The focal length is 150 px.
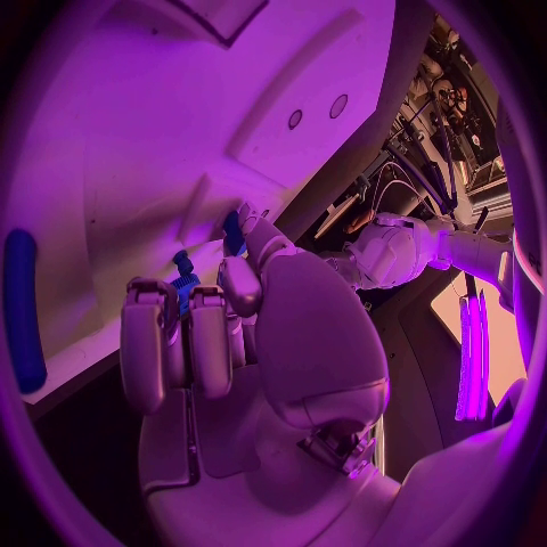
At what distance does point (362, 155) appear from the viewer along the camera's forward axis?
0.984 feet

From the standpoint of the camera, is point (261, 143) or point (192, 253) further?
point (192, 253)

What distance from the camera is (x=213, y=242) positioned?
154 millimetres

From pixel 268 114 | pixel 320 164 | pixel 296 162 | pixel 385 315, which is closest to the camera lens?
pixel 268 114

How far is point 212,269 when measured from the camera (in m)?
0.208

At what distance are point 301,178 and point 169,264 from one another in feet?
0.525

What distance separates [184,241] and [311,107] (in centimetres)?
11.9

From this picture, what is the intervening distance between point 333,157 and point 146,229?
0.248m

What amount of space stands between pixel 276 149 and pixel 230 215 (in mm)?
55

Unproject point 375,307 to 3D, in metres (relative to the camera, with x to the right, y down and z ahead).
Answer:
(2.035, 0.518, 2.491)

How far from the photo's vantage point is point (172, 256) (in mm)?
117

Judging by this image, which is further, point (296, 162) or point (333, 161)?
point (333, 161)

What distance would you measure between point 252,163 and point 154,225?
71 mm

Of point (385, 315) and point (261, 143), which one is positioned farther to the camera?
point (385, 315)

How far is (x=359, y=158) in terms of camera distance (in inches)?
11.86

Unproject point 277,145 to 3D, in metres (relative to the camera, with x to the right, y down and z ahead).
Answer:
(0.006, -0.071, 0.093)

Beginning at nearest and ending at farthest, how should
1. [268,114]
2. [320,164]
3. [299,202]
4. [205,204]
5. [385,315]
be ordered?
1. [268,114]
2. [205,204]
3. [320,164]
4. [299,202]
5. [385,315]

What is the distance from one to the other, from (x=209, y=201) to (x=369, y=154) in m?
0.473

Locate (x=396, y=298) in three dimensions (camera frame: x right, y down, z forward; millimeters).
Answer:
(2355, 367, 2254)

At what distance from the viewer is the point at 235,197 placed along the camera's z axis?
0.111 m

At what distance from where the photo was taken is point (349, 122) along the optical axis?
0.405ft

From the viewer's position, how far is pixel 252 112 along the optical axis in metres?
0.067

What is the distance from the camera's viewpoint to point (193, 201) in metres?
0.089
